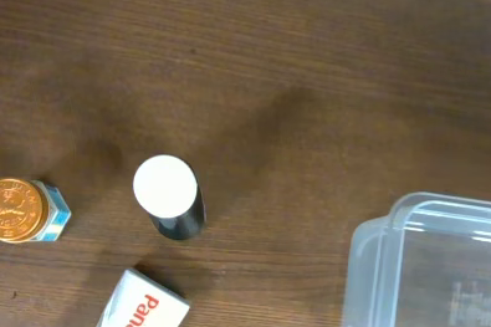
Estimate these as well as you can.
Q1. Depth estimate for the small gold-lidded jar at (24, 213), please. Measure in cm. Round it. Spell it out.
A1. Twenty-four centimetres.

Q2. Tell me how wide the white cap at (164, 180) is. Measure in cm. Round it. Spell it out.
A2. Three centimetres.

Q3. Which is the more distant of the white cap at (164, 180) and the white toothpaste box at (146, 311)?
A3. The white toothpaste box.

